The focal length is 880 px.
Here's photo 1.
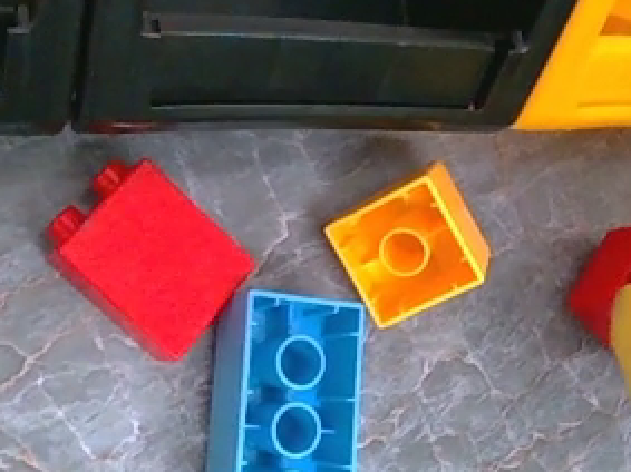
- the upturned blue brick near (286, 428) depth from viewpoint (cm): 21
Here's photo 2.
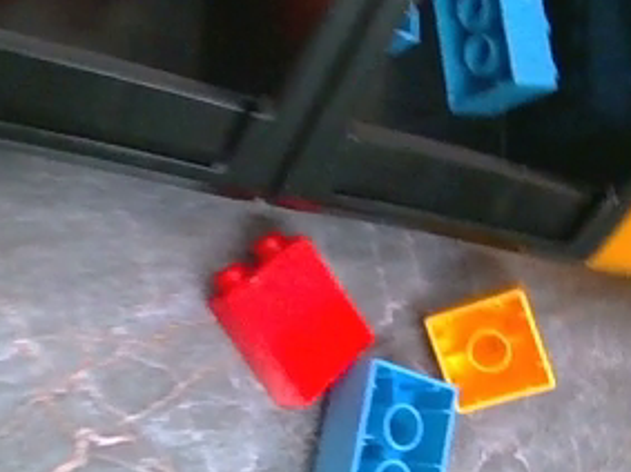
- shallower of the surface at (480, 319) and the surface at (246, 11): surface at (246, 11)
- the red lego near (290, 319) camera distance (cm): 24
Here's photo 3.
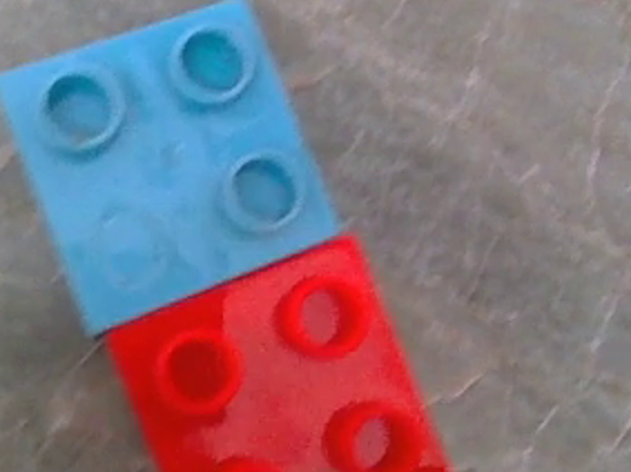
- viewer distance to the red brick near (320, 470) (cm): 10
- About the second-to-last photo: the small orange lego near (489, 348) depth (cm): 28
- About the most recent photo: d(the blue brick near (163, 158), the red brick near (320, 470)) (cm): 4
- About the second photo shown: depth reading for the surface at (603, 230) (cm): 28
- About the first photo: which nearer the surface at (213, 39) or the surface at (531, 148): surface at (213, 39)
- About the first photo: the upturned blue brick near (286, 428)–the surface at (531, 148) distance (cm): 13
